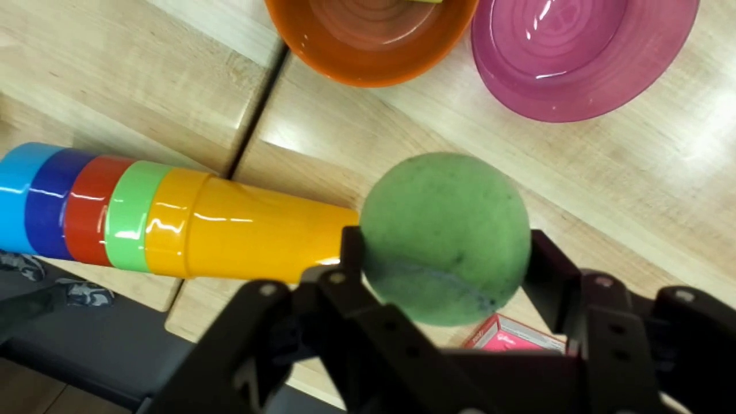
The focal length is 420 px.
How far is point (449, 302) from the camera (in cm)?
13.1
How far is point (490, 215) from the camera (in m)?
0.129
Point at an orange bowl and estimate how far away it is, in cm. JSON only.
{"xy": [374, 62], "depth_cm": 26.8}
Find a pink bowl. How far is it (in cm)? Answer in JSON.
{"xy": [558, 98], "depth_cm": 27.6}
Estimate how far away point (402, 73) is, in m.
0.249
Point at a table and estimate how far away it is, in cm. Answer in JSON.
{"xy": [650, 178], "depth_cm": 32.7}
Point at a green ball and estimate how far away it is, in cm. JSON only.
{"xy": [445, 227], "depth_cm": 12.6}
